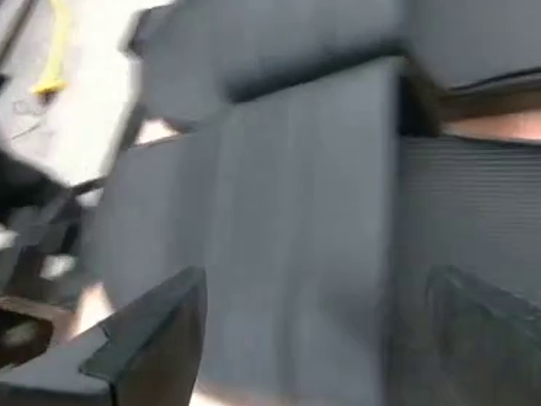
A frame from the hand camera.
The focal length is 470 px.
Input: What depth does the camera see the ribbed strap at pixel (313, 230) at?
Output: 12.6 cm, roughly.
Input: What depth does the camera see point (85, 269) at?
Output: 23.1 cm, roughly.
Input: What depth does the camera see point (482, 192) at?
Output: 14.6 cm, roughly.
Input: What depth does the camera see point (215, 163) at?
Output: 16.0 cm, roughly.
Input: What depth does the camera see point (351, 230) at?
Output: 11.9 cm, roughly.
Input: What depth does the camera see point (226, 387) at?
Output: 13.4 cm, roughly.
